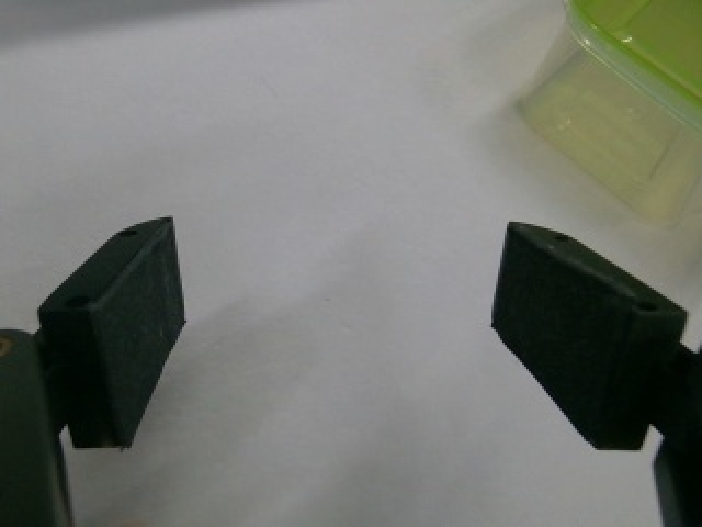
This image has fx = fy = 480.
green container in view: YES
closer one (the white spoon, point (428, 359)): Not visible
